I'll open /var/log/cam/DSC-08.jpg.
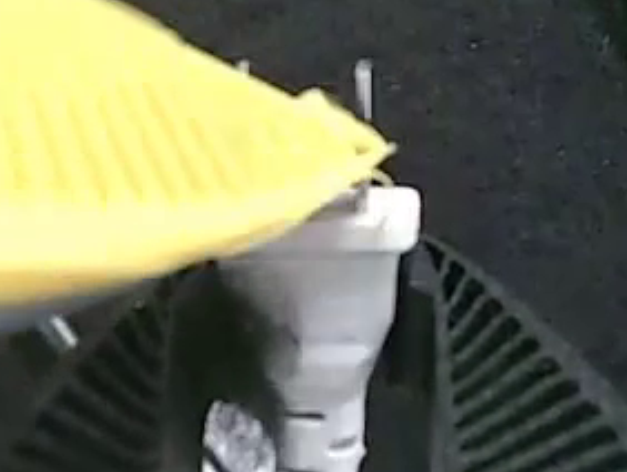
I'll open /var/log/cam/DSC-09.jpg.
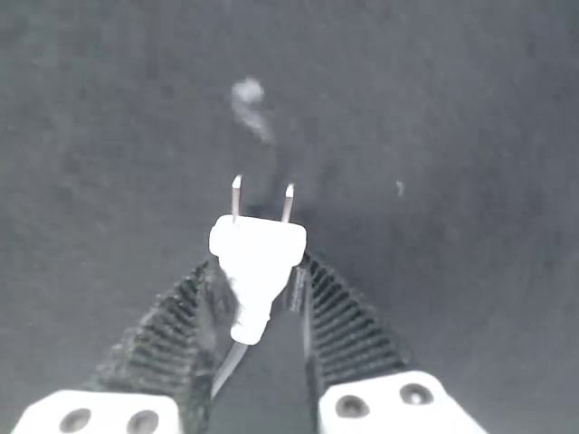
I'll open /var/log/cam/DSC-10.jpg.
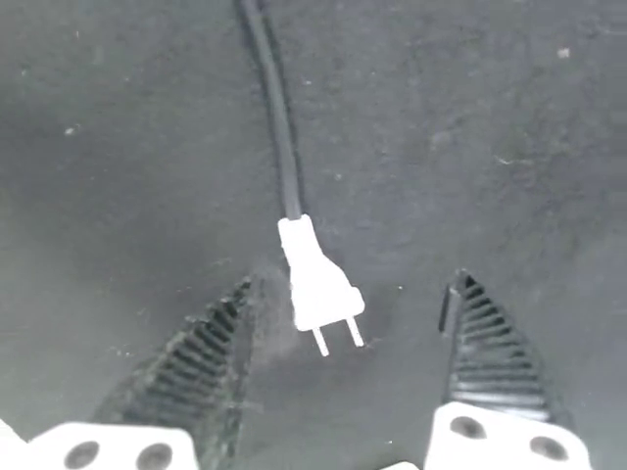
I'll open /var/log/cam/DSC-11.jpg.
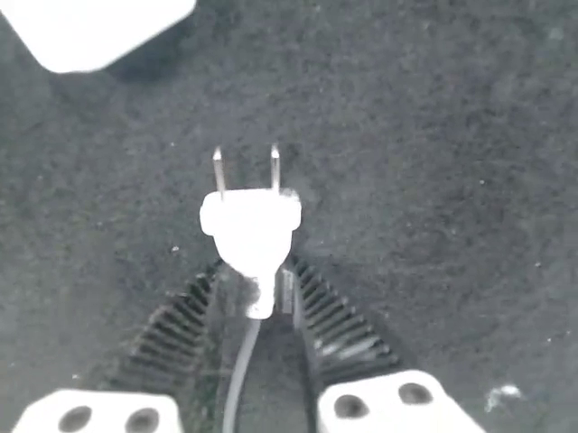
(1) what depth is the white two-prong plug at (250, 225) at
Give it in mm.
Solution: 105 millimeters
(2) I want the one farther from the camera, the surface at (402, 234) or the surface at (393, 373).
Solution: the surface at (402, 234)
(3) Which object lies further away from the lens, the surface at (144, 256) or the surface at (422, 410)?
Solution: the surface at (144, 256)
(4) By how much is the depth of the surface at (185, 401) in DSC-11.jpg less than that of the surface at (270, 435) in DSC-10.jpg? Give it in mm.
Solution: 111 millimeters
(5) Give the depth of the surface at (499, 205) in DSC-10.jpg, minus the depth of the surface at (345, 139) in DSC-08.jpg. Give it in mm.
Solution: 44 millimeters
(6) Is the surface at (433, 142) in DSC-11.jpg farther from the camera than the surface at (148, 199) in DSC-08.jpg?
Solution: yes
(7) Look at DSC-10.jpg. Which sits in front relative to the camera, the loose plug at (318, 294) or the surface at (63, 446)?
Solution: the surface at (63, 446)
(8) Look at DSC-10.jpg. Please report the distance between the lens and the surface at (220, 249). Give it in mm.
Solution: 145 millimeters
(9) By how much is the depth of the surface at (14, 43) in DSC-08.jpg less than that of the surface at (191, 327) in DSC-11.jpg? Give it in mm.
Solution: 30 millimeters
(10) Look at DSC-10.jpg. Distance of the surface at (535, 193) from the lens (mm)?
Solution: 141 millimeters
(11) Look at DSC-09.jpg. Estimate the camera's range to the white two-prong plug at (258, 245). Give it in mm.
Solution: 105 millimeters
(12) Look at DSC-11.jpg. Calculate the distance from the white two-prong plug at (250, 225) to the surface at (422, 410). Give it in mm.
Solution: 56 millimeters
